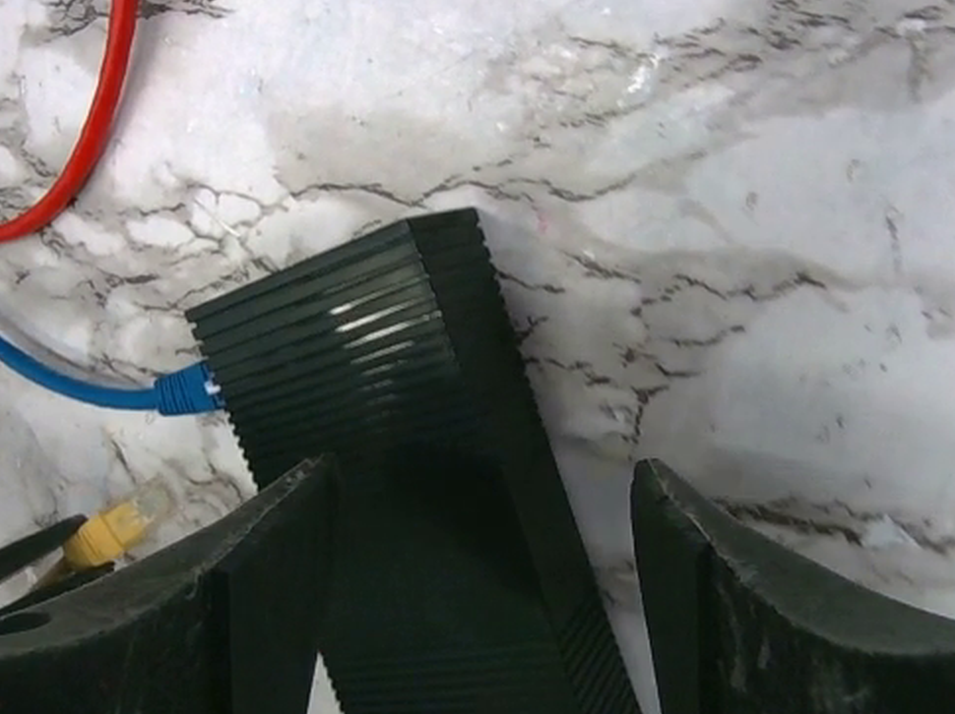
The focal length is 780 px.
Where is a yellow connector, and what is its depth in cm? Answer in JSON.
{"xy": [111, 532], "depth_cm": 20.9}
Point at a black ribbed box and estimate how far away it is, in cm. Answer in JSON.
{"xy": [471, 650], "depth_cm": 16.4}
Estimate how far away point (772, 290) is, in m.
0.15
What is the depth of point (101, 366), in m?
0.23
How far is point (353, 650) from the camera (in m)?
0.18
